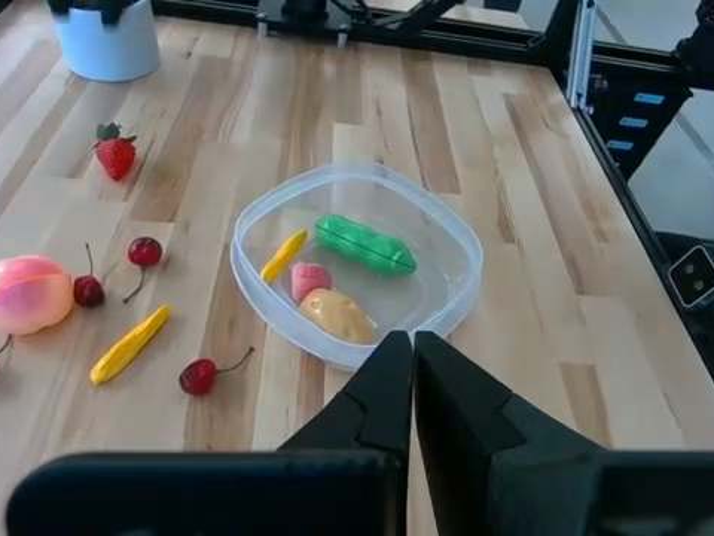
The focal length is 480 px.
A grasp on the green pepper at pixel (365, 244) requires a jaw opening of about 3.3 centimeters.
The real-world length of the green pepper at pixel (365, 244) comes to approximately 9.2 centimeters.
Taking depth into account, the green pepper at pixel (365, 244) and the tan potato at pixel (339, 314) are 7.1 centimeters apart.
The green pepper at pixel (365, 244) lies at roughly 39.3 centimeters from the camera.
